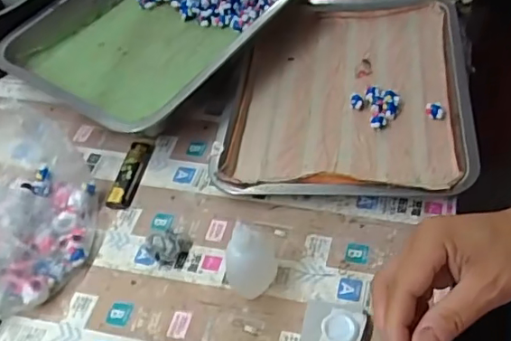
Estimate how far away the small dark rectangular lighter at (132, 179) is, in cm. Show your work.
Edge pixels: (145, 141), (115, 209)
True size ≈ 7.7 cm
Size in the image = √((145 − 115)² + (209 − 141)²) = 74 px
Focal length ≈ 550 px
Distance = focal length × true size / size in the image = 550 × 7.7 / 74 = 57.2 cm
